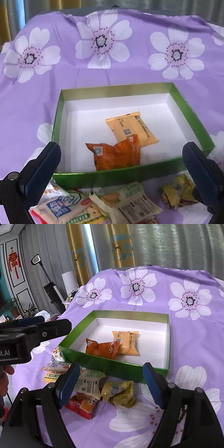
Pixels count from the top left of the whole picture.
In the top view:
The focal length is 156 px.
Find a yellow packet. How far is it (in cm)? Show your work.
Pixel: (132, 130)
Opposite edges: (117, 140), (144, 122)
Size in pixels = sqrt((144 - 117)^2 + (140 - 122)^2) = 32 px
Physical size: about 6.7 cm
Depth = focal length * physical size / size in pixels = 156 * 6.7 / 32 = 32.7 cm
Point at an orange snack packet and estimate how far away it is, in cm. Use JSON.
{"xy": [115, 155], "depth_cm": 23.4}
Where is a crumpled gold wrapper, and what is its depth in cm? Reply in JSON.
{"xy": [176, 192], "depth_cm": 18.7}
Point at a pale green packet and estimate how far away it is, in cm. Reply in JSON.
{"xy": [131, 204], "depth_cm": 18.6}
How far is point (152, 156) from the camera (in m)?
0.289
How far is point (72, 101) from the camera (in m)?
0.353
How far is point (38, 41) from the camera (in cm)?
51.6
